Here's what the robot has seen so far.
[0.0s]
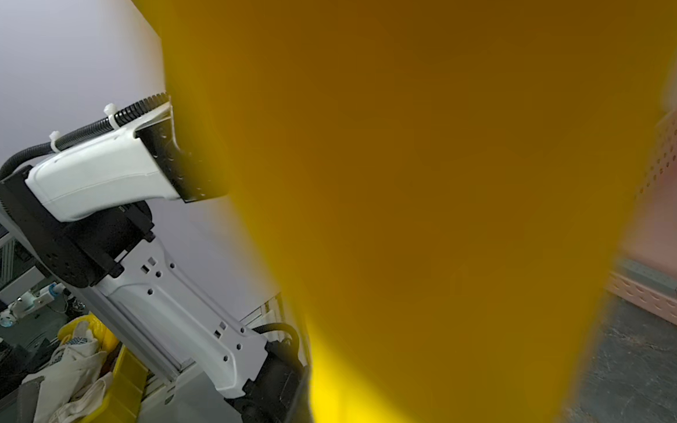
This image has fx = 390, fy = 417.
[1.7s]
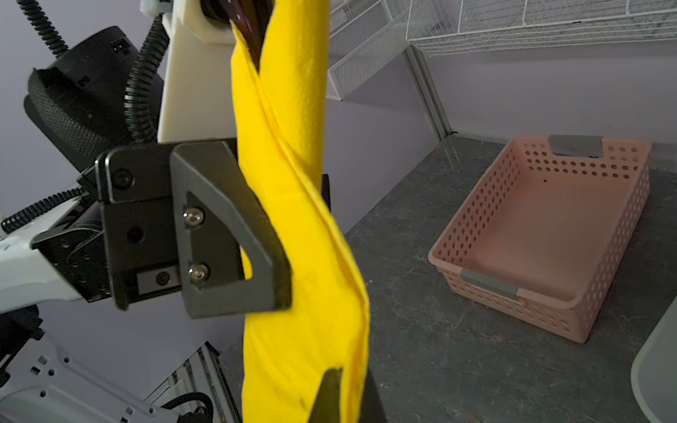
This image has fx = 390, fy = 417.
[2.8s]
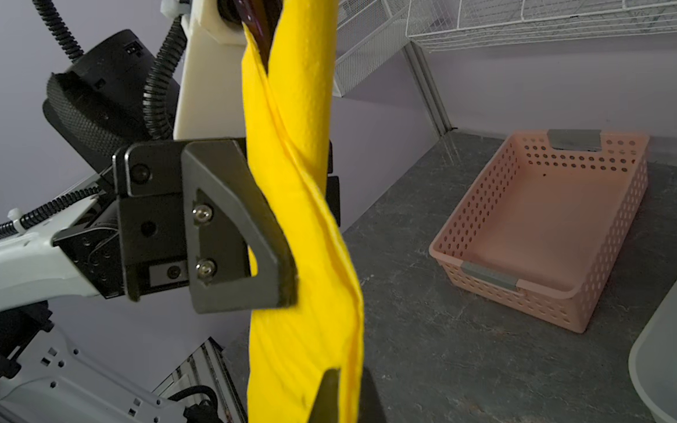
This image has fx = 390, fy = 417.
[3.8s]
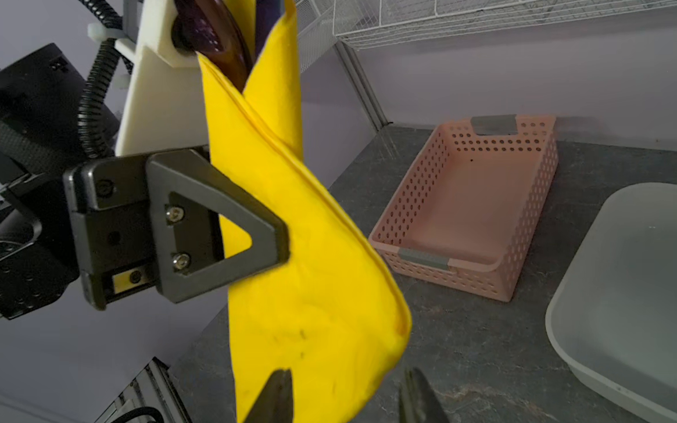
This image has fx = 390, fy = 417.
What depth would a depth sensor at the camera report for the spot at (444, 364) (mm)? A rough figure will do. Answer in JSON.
{"value_mm": 522}
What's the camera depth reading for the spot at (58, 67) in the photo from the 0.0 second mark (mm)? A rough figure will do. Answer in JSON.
{"value_mm": 604}
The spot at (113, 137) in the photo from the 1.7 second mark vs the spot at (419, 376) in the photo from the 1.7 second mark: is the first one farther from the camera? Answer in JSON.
{"value": false}
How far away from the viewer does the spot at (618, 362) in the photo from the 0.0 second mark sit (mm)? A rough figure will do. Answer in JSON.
{"value_mm": 432}
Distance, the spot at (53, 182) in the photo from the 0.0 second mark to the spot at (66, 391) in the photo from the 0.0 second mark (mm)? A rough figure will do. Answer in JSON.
{"value_mm": 566}
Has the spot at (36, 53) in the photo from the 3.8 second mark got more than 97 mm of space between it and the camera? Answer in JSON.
{"value": true}
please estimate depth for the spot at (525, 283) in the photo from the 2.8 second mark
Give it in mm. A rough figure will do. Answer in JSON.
{"value_mm": 481}
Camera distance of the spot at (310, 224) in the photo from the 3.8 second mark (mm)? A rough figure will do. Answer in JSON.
{"value_mm": 144}
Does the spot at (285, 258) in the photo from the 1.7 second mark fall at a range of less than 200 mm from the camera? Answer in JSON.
{"value": true}
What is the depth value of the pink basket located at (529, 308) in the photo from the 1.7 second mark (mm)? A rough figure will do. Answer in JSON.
{"value_mm": 506}
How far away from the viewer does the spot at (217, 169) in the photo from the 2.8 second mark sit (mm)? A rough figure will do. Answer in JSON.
{"value_mm": 145}
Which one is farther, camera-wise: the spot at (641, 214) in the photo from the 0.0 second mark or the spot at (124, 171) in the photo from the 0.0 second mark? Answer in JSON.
{"value": "spot at (641, 214) in the photo from the 0.0 second mark"}
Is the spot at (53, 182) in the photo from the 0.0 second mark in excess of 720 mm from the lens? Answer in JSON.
{"value": false}
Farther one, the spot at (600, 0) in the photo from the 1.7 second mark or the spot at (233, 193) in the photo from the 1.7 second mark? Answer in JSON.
{"value": "spot at (600, 0) in the photo from the 1.7 second mark"}
